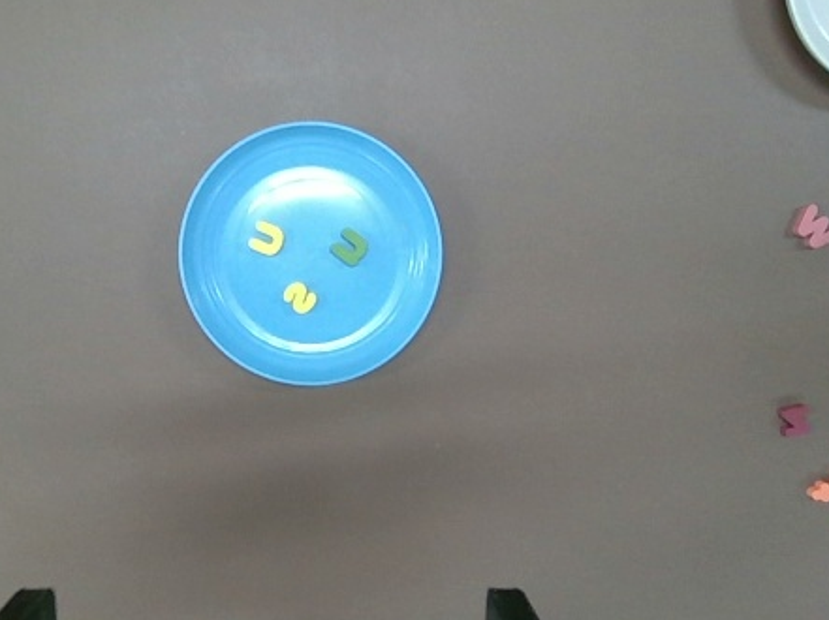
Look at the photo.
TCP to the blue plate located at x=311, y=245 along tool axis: 41.0 cm
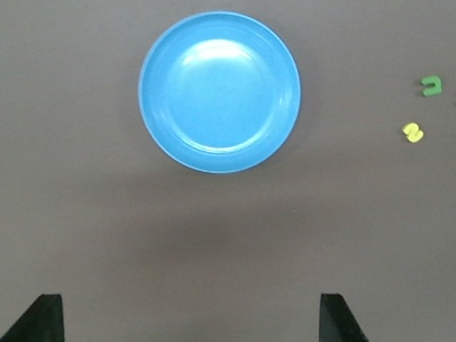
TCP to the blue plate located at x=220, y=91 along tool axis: 39.7 cm
